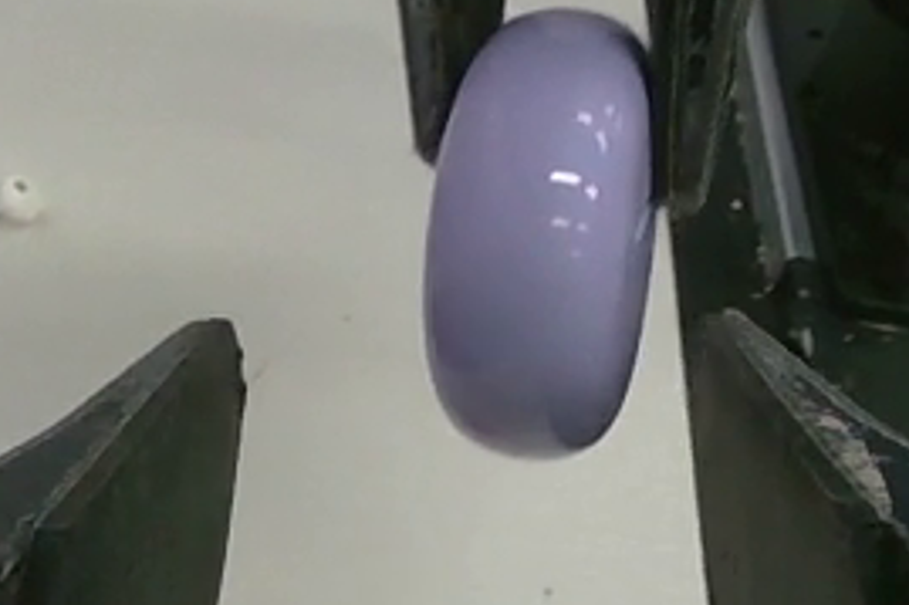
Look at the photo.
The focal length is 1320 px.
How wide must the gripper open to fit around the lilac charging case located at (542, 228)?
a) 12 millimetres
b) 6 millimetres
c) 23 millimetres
c
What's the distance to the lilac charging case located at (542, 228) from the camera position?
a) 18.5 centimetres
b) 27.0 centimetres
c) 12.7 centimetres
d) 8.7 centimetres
c
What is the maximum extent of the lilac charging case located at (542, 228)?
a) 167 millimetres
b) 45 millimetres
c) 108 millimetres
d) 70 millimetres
b
